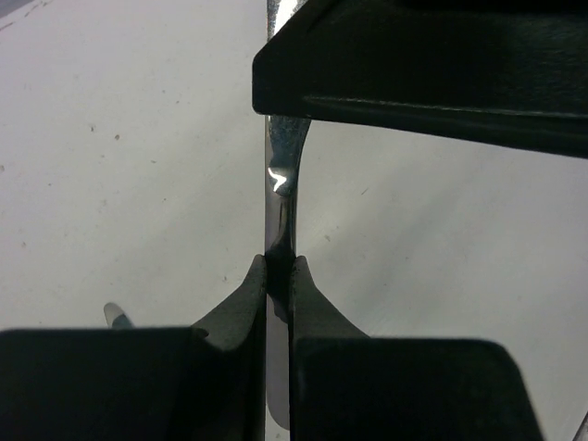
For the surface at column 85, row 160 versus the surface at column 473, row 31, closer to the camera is the surface at column 473, row 31.
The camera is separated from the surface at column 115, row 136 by 36.4 centimetres.
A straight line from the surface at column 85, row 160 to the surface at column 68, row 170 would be 1.8 centimetres long.
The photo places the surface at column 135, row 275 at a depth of 31.9 centimetres.
